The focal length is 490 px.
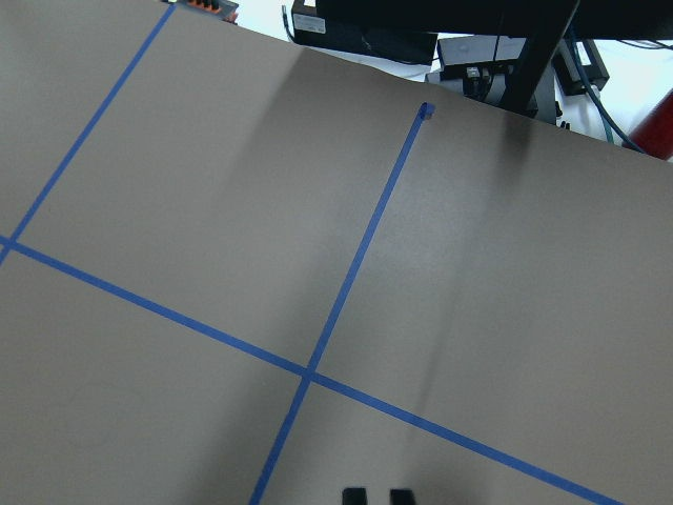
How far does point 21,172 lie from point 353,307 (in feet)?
1.523

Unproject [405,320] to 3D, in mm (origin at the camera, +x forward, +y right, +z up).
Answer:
(541, 75, -77)

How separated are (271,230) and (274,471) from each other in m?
0.265

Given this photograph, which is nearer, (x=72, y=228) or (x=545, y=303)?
(x=545, y=303)

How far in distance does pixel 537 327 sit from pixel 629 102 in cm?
42.1

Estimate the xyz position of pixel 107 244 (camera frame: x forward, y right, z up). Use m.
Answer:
(0.587, -0.278, 0.008)

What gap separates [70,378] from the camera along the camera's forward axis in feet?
1.755

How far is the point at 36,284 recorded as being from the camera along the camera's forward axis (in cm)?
57.4

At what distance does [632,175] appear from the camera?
1.935 feet

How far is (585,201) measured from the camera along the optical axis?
0.581m

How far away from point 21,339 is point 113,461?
17.9cm

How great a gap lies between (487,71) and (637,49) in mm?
264

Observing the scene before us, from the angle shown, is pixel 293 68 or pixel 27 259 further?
pixel 293 68

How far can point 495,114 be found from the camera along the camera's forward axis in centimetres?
62.6

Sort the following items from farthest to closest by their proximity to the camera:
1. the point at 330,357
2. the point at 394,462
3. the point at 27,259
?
the point at 27,259
the point at 330,357
the point at 394,462

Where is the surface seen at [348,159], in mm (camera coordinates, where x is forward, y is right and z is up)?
(613, 14, 115)

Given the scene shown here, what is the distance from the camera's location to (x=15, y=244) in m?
0.592

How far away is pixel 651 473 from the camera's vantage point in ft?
1.574

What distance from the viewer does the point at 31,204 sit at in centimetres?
61.0

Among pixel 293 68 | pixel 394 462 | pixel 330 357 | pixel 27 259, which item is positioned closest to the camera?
pixel 394 462

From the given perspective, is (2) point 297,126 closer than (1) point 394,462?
No

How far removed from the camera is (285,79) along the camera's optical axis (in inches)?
25.90

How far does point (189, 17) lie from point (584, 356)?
0.681 meters
